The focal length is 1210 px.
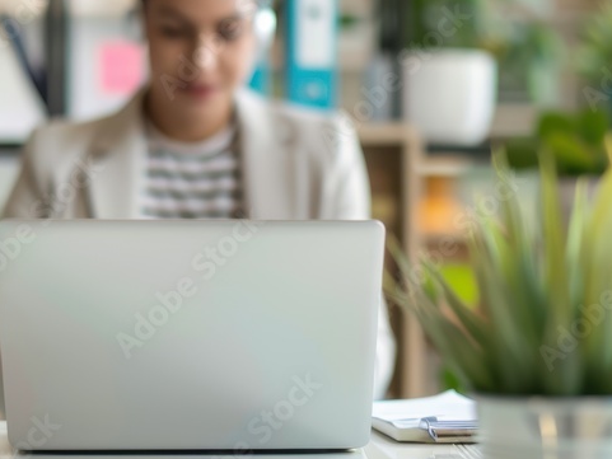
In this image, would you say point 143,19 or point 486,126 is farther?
point 486,126

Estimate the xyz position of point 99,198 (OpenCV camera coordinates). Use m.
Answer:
(-0.34, -0.05, 1.98)

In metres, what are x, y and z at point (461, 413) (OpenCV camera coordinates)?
(0.16, 0.19, 1.28)

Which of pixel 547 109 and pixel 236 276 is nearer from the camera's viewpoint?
pixel 236 276

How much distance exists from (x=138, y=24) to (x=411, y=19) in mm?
631

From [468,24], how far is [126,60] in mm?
904

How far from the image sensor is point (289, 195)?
200 centimetres

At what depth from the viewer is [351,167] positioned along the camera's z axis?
2.04 metres

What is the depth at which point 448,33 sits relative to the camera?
9.14 ft

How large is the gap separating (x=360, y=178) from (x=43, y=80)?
0.89 metres

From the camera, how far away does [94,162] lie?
2003mm

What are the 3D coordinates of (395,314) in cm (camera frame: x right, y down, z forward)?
(19, 18, 258)

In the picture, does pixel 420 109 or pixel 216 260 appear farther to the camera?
pixel 420 109

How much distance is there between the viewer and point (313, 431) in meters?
1.09

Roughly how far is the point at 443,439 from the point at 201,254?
347 millimetres

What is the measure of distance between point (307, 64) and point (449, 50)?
400mm

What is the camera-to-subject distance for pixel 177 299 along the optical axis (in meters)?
1.00

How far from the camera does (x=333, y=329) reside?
1014 mm

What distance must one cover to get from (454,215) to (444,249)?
0.11 m

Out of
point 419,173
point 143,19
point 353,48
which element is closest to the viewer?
point 143,19

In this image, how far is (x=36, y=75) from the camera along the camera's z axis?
2.61m

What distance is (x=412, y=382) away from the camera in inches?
98.5

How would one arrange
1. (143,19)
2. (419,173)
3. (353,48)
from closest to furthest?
1. (143,19)
2. (419,173)
3. (353,48)
